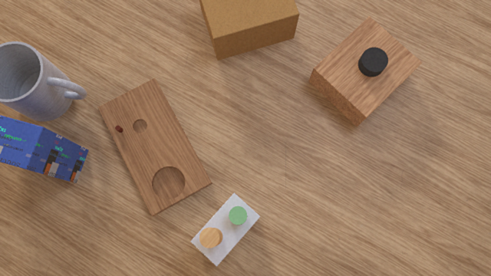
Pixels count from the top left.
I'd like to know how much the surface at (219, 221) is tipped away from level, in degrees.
0°

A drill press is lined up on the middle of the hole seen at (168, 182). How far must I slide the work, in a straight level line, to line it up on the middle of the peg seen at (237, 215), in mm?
103 millimeters

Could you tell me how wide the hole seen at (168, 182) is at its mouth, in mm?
43 millimeters

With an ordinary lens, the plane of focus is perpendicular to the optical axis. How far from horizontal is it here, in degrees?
13°

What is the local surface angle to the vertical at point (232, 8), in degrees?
90°

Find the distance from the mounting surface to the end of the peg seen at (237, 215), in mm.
20 millimeters

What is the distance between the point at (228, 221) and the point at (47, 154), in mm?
214 millimeters

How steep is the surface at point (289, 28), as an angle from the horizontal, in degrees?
90°

